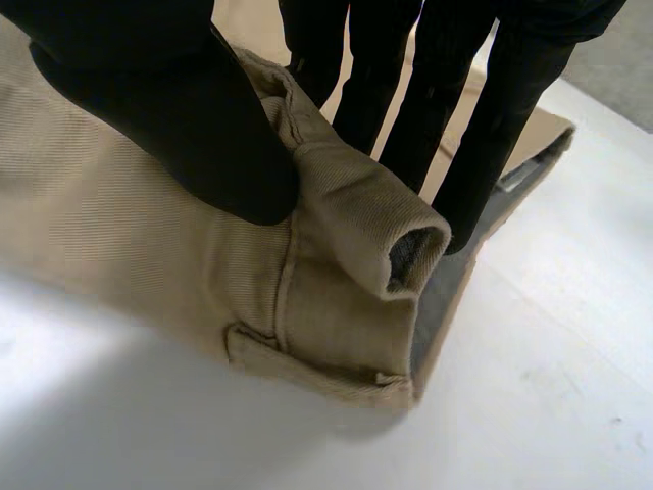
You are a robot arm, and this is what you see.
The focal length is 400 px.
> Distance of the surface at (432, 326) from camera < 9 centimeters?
Nope.
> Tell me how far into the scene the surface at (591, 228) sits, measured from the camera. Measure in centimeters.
28.6 centimeters.
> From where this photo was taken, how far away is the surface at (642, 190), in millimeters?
381 millimeters.
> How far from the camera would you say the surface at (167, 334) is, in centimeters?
13.2 centimeters.
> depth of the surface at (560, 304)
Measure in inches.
8.4 inches.
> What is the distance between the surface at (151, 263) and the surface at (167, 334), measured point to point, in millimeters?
24 millimeters.
